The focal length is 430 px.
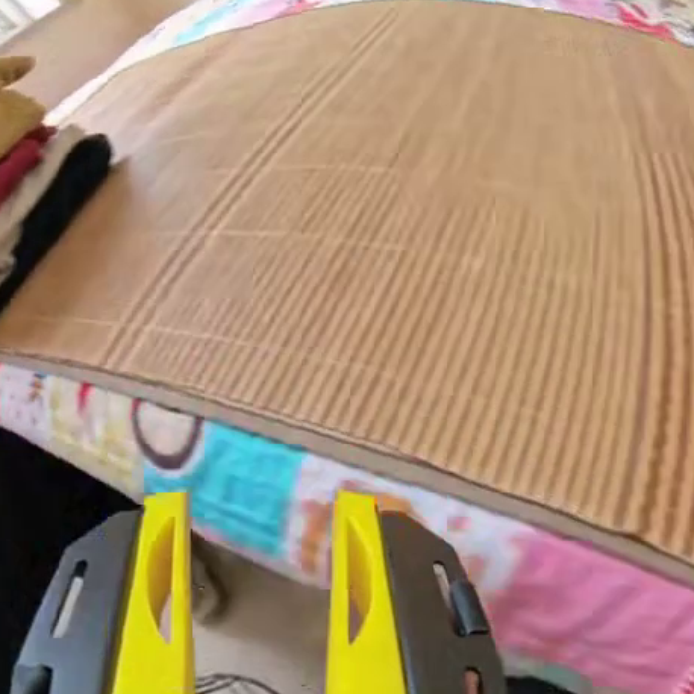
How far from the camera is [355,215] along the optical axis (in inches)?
9.53

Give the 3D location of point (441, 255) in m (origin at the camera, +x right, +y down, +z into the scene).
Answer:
(0.046, -0.045, 0.212)

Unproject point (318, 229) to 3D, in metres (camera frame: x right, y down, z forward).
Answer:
(-0.013, -0.065, 0.242)

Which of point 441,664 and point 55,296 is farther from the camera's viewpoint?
point 55,296

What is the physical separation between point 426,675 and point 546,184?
0.25 meters

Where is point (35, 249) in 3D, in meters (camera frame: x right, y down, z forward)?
(-0.271, -0.113, 0.334)

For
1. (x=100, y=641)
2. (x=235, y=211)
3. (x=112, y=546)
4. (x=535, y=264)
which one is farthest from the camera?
(x=235, y=211)

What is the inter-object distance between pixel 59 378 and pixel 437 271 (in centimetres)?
22.9

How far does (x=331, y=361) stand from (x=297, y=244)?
0.08 m

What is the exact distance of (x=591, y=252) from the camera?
0.654 ft

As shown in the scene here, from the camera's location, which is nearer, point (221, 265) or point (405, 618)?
point (405, 618)

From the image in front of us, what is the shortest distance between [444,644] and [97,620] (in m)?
0.07

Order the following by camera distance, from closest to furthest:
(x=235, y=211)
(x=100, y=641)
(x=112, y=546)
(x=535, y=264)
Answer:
(x=100, y=641), (x=112, y=546), (x=535, y=264), (x=235, y=211)

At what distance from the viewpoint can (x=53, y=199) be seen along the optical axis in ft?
1.13

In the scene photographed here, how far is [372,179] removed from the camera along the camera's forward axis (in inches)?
10.23

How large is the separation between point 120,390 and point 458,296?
0.576ft

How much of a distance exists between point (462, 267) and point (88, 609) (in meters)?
0.20

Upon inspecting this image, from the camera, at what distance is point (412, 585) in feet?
0.26

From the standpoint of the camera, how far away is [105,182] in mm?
388

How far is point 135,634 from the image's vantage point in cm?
5.7

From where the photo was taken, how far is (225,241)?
0.848ft

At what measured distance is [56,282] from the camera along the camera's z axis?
0.30 metres

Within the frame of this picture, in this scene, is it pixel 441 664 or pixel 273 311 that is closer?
pixel 441 664
